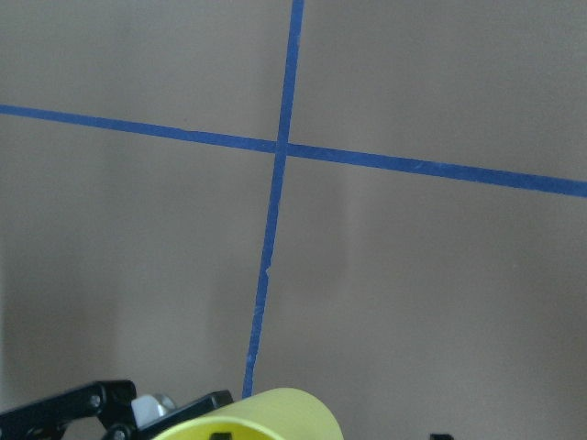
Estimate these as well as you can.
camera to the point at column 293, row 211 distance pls 34.3 centimetres.
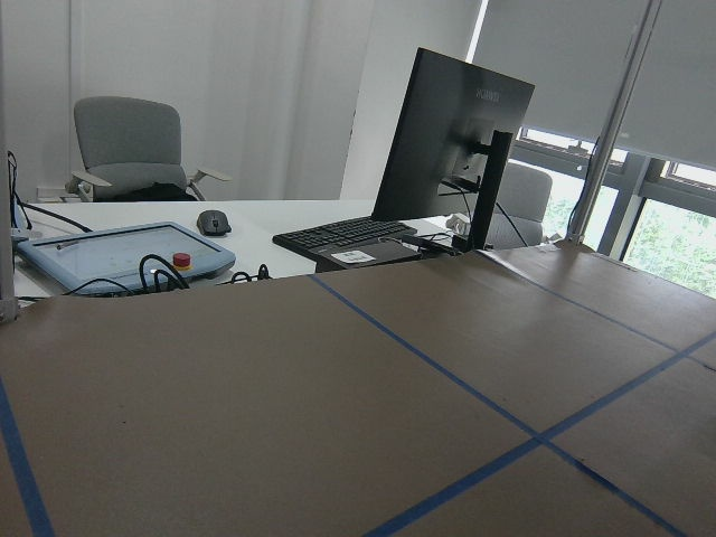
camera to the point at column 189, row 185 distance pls 219.1 centimetres.
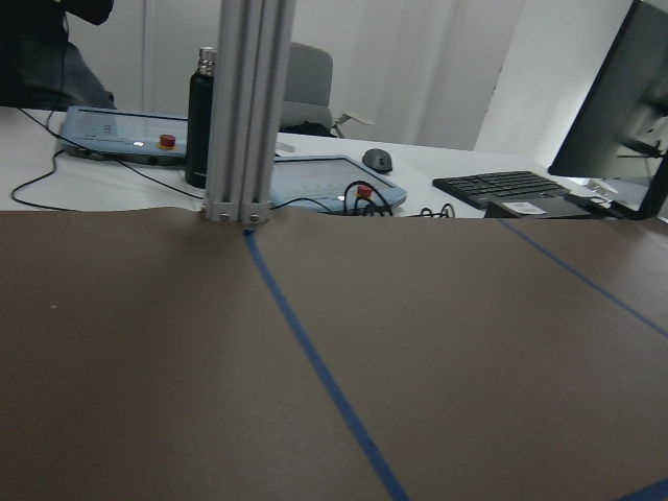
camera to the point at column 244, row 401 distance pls 30.4 centimetres.
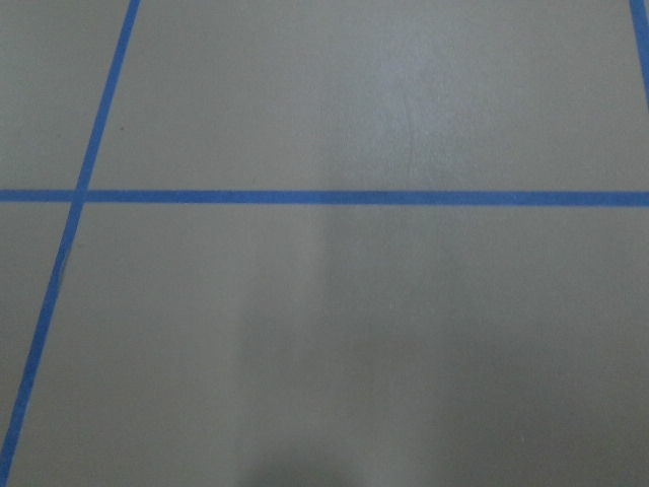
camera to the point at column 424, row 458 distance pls 25.8 centimetres.
